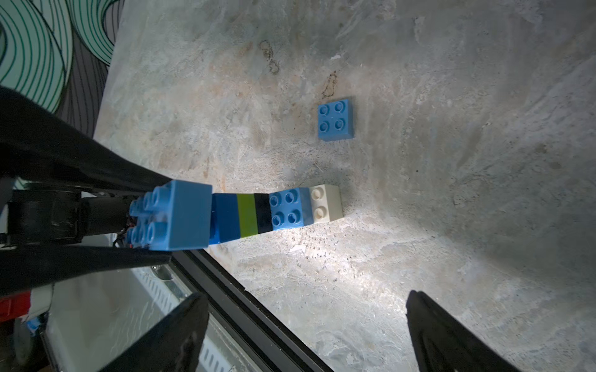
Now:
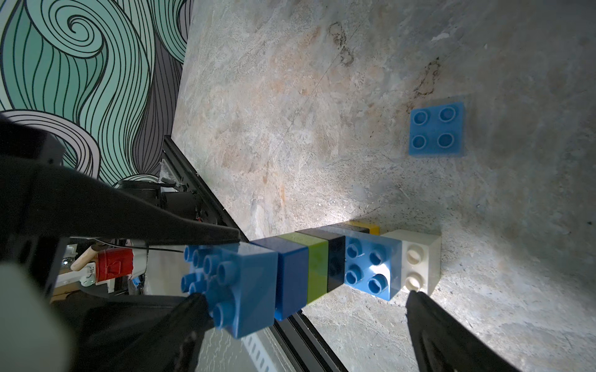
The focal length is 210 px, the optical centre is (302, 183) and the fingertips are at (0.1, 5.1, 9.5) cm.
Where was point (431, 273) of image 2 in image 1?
[333, 210]
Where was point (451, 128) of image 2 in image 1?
[341, 116]
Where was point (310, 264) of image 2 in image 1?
[239, 207]
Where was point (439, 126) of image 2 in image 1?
[335, 115]
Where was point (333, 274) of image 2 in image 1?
[263, 225]
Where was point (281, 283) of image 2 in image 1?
[217, 216]
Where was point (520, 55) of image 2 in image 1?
[378, 71]
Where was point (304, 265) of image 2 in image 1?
[234, 206]
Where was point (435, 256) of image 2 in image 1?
[335, 200]
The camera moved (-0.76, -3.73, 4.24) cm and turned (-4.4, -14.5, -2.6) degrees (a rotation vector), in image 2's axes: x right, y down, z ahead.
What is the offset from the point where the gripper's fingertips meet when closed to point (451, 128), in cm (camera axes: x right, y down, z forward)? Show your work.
Same point in image 1: (341, 116)
Lens distortion: small
Without the rotation = (341, 116) rotated by (4.4, 14.5, 2.6) degrees = (406, 94)
Shift in x = 406 - 451 = -45 px
Pixels from centre = 406 - 302 = 104 px
Depth = (focal length * move right - pixels from centre * move ahead) / shift = (210 * (-0.76) - 104 * 4.24) / (-45) = (-159.6 - 440.96) / (-45) = -600.56 / (-45) = 13.3 cm
Right of the camera ≈ 9.4 cm
Down from the camera ≈ -3.3 cm
From the fingertips = (right, down, depth) - fingertips = (9.4, -3.3, 13.3) - (0.1, 5.1, 9.5) = (9.3, -8.4, 3.8) cm
Between the fingers? no
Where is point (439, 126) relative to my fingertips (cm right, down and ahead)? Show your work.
Same point in image 1: (335, 115)
Lens distortion: small
Without the rotation = (335, 115) rotated by (4.4, 14.5, 2.6) degrees = (399, 93)
Shift in x = 399 - 439 = -40 px
Pixels from centre = 399 - 302 = 97 px
Depth = (focal length * move right - pixels from centre * move ahead) / shift = (210 * (-0.76) - 97 * 4.24) / (-40) = (-159.6 - 411.28) / (-40) = -570.88 / (-40) = 14.3 cm
Right of the camera ≈ 9.3 cm
Down from the camera ≈ -3.7 cm
From the fingertips = (right, down, depth) - fingertips = (9.3, -3.7, 14.3) - (0.1, 5.1, 9.5) = (9.2, -8.8, 4.8) cm
Between the fingers? no
